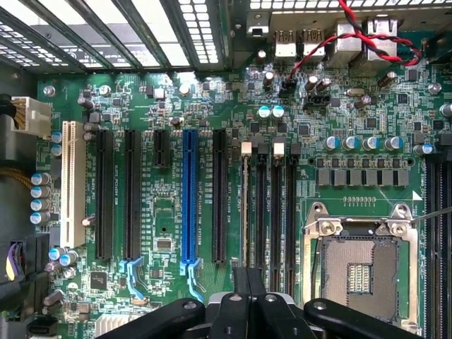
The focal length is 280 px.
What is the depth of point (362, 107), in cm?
18.7
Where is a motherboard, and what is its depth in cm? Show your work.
Pixel: (178, 179)
Edges: (33, 200), (426, 195)
Apparent size = √((426 − 33)² + (200 − 195)²) = 393 px
Physical size ≈ 27.1 cm
Depth = focal length × physical size ÷ apparent size = 280 × 27.1 ÷ 393 = 19.3 cm
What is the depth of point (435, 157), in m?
0.178
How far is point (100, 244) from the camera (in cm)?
19.3
